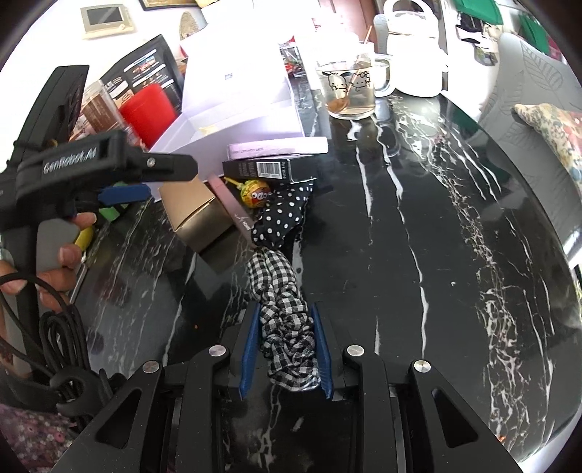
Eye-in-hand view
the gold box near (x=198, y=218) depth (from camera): 172 millimeters.
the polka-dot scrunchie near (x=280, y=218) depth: 160 millimeters.
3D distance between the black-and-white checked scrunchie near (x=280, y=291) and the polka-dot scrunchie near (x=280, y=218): 59 millimeters.
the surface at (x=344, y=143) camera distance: 230 millimeters.
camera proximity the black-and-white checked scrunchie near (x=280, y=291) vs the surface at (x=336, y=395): The surface at (x=336, y=395).
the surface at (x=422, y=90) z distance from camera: 254 millimeters.
